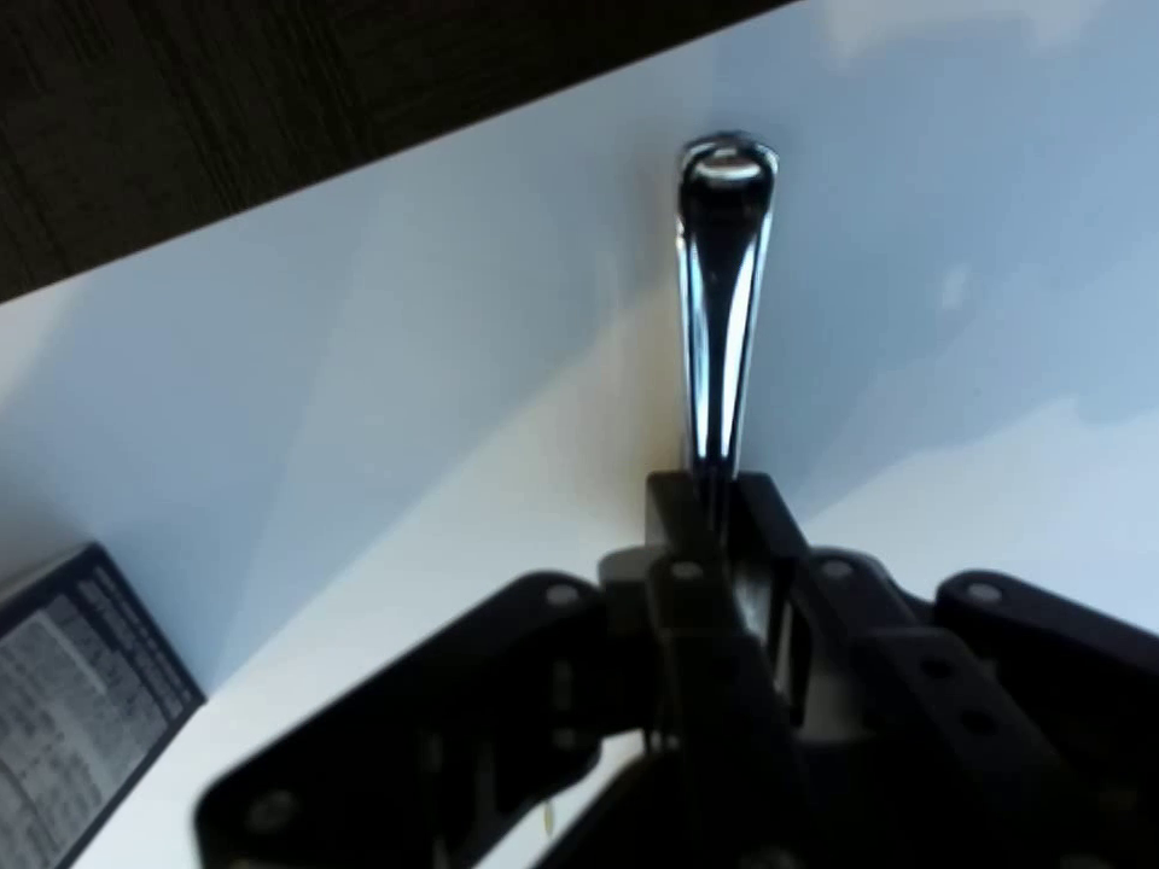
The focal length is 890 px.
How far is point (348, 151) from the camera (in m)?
0.755
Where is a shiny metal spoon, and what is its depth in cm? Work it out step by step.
Pixel: (720, 290)
Opposite edges: (690, 471), (732, 132)
Size in the image = √((732 - 690)² + (471 - 132)²) = 342 px
Real size ≈ 6.1 cm
Depth = focal length · real size / size in the image = 890 · 6.1 / 342 = 15.9 cm
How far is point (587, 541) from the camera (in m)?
0.183
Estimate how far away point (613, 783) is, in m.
0.092
